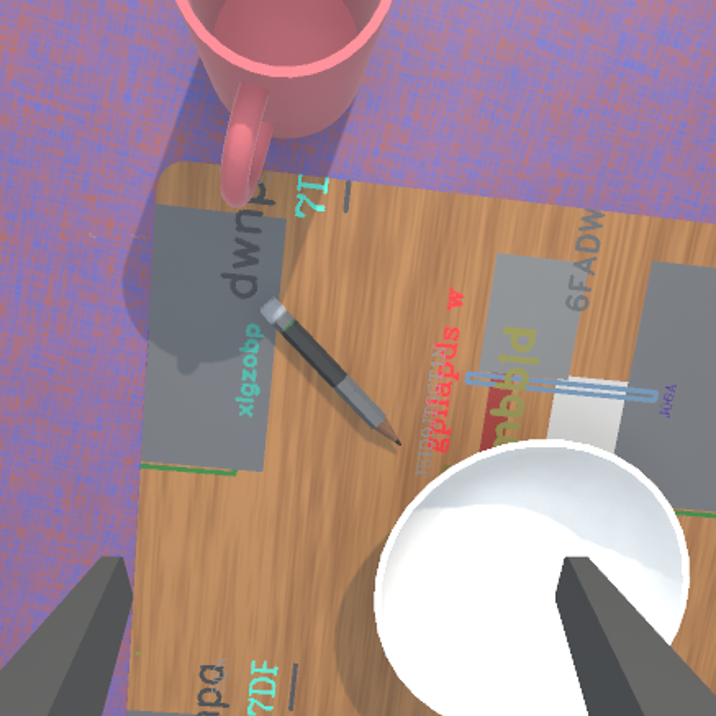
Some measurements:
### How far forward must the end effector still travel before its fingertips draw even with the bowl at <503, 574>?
124 mm

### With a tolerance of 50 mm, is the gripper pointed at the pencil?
yes

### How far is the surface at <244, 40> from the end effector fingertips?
233 mm

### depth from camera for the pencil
300 mm

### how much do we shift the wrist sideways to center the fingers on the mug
18 mm to the left

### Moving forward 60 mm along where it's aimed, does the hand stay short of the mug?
yes

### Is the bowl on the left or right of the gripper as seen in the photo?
right

